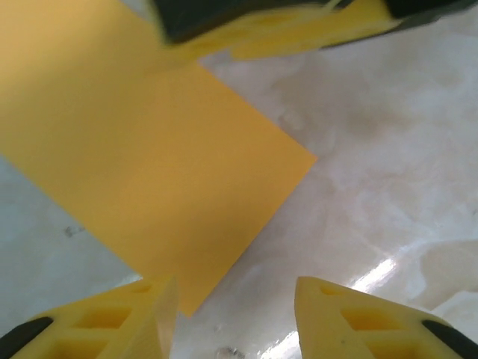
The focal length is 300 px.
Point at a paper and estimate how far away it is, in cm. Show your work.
Position in the image: (172, 170)
Edge pixels: (60, 204), (168, 70)
Size in pixels = sqrt((168 - 60)^2 + (204 - 70)^2) = 172 px
Actual size: about 8.5 cm
Distance = focal length * actual size / size in pixels = 300 * 8.5 / 172 = 14.8 cm
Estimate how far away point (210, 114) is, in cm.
14.5
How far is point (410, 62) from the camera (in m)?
0.144
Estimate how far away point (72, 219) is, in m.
0.144
